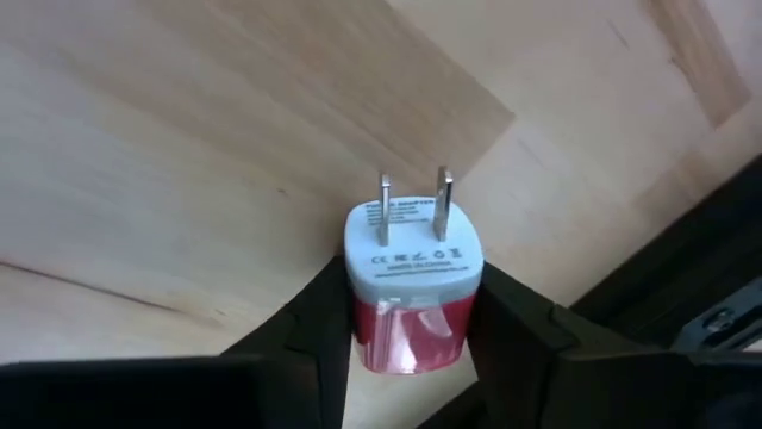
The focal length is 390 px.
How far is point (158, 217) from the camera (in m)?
0.087
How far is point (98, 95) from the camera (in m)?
0.070
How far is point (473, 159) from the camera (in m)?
0.096
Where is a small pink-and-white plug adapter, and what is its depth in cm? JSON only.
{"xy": [413, 254], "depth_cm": 8.4}
